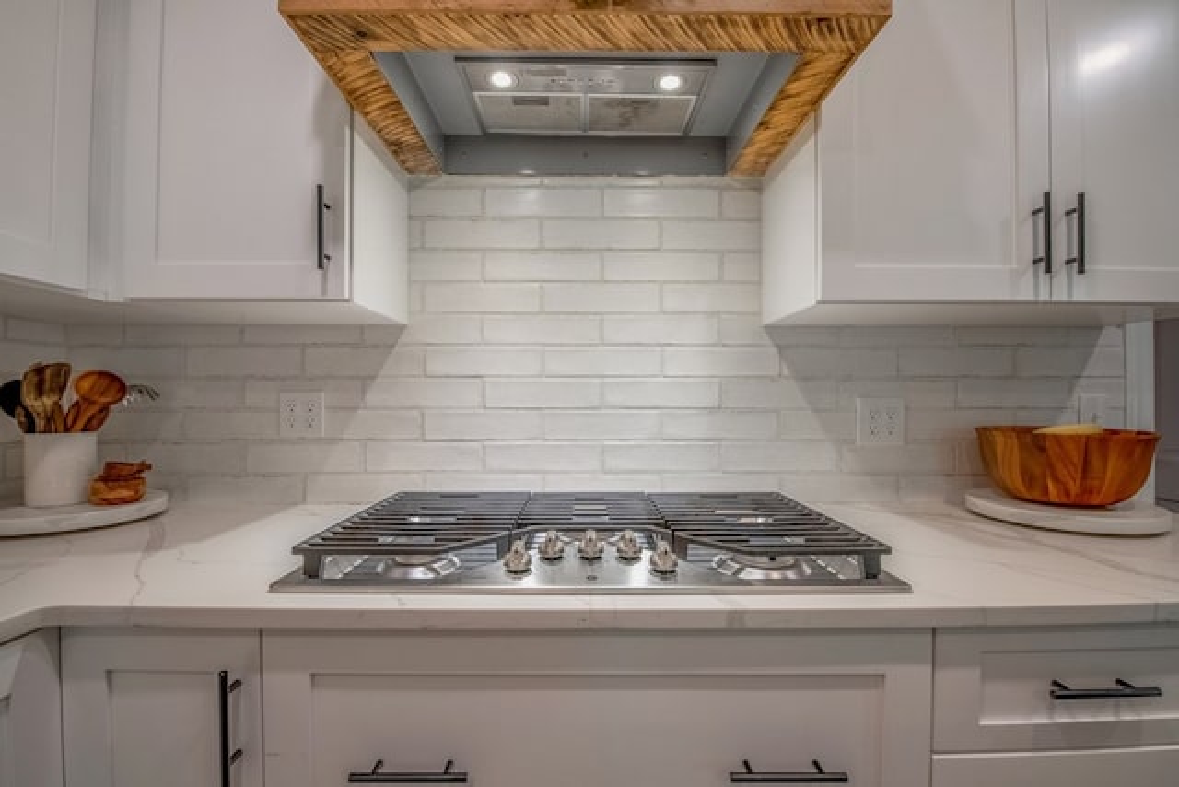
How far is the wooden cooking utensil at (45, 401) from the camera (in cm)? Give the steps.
Endpoints: (45, 362), (45, 433)
Real size ≈ 14.8 cm
Size in pixels = 433 - 362 = 71 px
Focal length ≈ 580 px
Distance = focal length · real size / size in pixels = 580 · 14.8 / 71 = 120.9 cm
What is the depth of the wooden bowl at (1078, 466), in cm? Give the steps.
Endpoints: (980, 457), (1155, 457)
Real size ≈ 36.1 cm
Size in pixels = 1155 - 980 = 175 px
Distance = focal length · real size / size in pixels = 580 · 36.1 / 175 = 119.6 cm
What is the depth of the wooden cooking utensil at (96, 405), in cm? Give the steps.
Endpoints: (73, 392), (128, 392)
Real size ≈ 12.0 cm
Size in pixels = 128 - 73 = 55 px
Distance = focal length · real size / size in pixels = 580 · 12.0 / 55 = 126.5 cm
